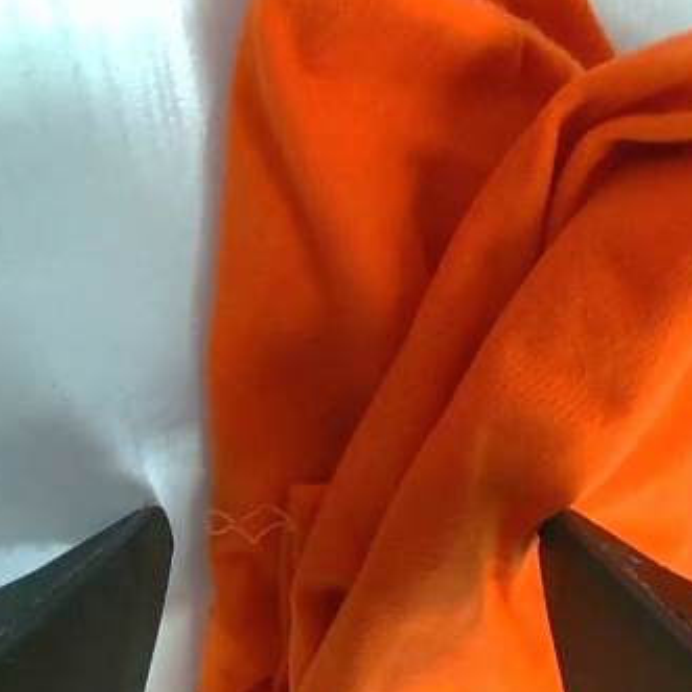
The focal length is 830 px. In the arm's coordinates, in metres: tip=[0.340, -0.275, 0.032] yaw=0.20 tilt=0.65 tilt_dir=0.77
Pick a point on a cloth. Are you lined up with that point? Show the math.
Cloth: at (542, 272)
Spot straight below the gripper: (332, 528)
Error right in the image ≈ 0.031 m
Error up in the image ≈ 0.047 m
Image right, in the arm's axes = (cos(yaw), sin(yaw)) = (cos(0.20), sin(0.20)) = (0.980, 0.199)
Image up, in the arm's axes = (-sin(yaw), cos(yaw)) = (-0.199, 0.980)
Move = error right * image right + error up * image up = 0.031 * (0.980, 0.199) + 0.047 * (-0.199, 0.980) = (0.021, 0.052) m
New position = tip + move = (0.340, -0.275) + (0.021, 0.052) = (0.361, -0.223) m
Distance to move = sqrt(0.021^2 + 0.052^2) = 0.056 m
Lined up (within 0.02 m)? 0.056 >= 0.02, so no
